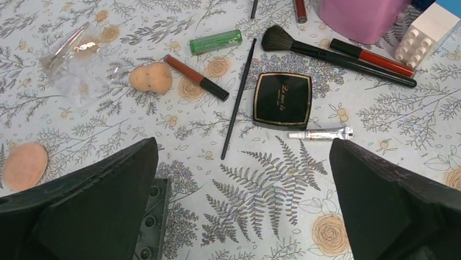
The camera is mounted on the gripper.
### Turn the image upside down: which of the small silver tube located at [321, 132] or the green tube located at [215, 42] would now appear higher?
The small silver tube

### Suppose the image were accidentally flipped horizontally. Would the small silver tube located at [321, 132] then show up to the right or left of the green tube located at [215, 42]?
Left

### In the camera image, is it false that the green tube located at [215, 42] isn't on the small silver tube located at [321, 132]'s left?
Yes

